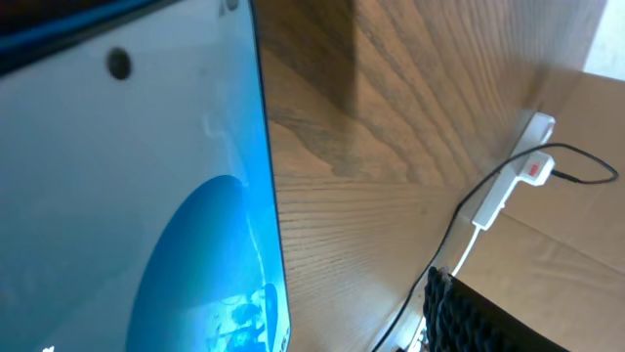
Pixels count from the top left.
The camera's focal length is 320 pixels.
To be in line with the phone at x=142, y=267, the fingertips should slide 3.4 centimeters left.
